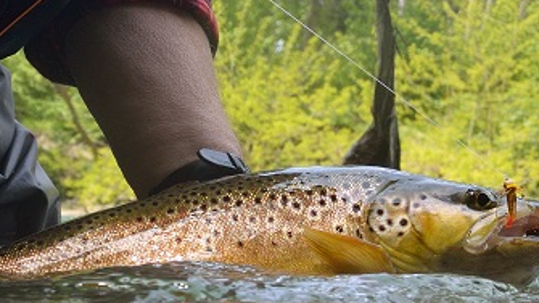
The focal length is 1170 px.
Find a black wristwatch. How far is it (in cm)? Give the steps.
Pixel: (205, 170)
Edges: (152, 189), (242, 158)
Apparent span = √((242 − 152)² + (189 − 158)²) = 95 px
Real span ≈ 7.2 cm
Depth = focal length × real span ÷ apparent span = 1170 × 7.2 ÷ 95 = 88.7 cm
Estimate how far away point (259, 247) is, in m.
0.737
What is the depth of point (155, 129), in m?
0.945
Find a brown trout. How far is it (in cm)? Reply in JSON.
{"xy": [301, 229], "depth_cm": 73.5}
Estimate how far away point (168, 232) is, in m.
0.760
